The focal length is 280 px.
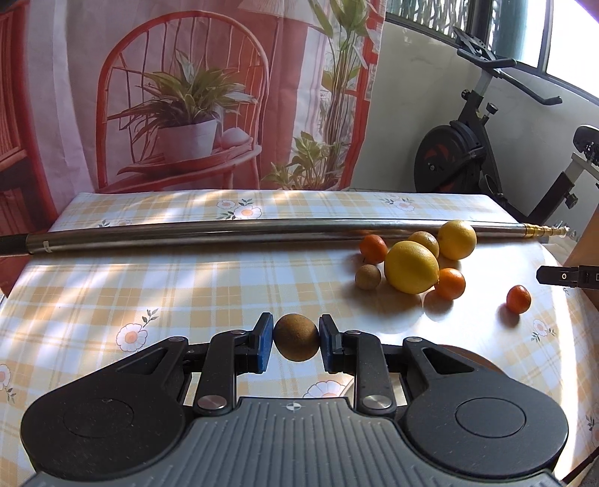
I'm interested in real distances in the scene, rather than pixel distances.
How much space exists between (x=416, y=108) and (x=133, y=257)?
153.4 cm

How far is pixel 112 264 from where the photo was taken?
0.277 metres

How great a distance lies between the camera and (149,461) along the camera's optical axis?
37 millimetres

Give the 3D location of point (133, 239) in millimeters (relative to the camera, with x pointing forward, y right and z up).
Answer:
(291, -188, 16)

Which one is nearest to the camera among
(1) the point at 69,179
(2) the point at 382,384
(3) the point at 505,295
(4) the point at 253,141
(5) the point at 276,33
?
(2) the point at 382,384

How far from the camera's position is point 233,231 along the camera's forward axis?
12.38 inches

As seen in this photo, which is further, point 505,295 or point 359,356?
point 505,295

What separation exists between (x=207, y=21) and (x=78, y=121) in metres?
0.313

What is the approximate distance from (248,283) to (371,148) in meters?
1.340

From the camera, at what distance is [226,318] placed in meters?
0.248

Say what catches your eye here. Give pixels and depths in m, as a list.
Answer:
- bench [187,277]: 0.280 m
- brown kiwi [297,337]: 0.133 m
- long metal pole [225,228]: 0.313 m
- big lemon [411,267]: 0.269 m

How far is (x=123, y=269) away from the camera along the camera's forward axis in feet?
0.901

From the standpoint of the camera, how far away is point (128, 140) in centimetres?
44.7

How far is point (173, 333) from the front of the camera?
0.226 m

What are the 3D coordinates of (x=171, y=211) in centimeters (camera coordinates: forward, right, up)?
(37.5, -17.7, 6.1)

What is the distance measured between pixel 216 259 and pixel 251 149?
47.5cm

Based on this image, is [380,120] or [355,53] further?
[380,120]

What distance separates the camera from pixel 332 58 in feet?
2.225
